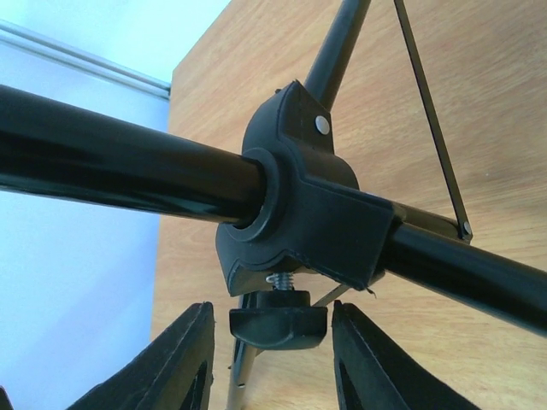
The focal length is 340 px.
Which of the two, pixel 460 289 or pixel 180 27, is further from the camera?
pixel 180 27

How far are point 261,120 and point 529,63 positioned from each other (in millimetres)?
181

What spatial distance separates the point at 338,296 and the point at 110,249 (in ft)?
1.62

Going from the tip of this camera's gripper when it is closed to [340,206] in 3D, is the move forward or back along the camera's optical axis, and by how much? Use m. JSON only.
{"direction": "back", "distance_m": 0.020}

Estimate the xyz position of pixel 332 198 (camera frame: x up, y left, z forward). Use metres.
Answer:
(0.001, -0.014, 0.077)

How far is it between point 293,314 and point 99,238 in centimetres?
61.5

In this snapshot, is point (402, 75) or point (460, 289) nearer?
point (460, 289)

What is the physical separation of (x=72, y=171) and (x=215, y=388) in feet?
1.27

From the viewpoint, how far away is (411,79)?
0.25 metres

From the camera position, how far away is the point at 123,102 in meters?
0.69

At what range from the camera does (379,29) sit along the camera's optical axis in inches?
10.96

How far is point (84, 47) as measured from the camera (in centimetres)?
62.2

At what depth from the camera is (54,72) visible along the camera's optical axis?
614 millimetres

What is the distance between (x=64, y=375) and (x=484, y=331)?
610 mm

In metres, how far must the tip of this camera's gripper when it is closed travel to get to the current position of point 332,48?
0.10

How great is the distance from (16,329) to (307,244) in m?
0.62

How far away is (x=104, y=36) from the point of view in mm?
595

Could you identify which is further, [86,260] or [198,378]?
[86,260]

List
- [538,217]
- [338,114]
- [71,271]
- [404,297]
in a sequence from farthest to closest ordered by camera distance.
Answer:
1. [71,271]
2. [338,114]
3. [404,297]
4. [538,217]

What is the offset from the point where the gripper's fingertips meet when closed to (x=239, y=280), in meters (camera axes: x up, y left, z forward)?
(0.011, 0.010, 0.005)

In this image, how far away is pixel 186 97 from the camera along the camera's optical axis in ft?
1.97

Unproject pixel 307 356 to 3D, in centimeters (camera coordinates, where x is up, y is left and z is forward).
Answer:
(-13.1, -3.1, 28.3)

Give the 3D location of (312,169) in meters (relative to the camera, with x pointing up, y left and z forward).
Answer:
(0.008, -0.010, 0.085)

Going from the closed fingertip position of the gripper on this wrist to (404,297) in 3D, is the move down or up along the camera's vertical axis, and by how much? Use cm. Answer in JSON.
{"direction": "down", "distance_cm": 3.0}

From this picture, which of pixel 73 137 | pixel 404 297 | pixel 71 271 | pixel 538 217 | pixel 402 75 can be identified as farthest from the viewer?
pixel 71 271

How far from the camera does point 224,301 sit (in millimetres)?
397

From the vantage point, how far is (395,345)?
6.8 centimetres
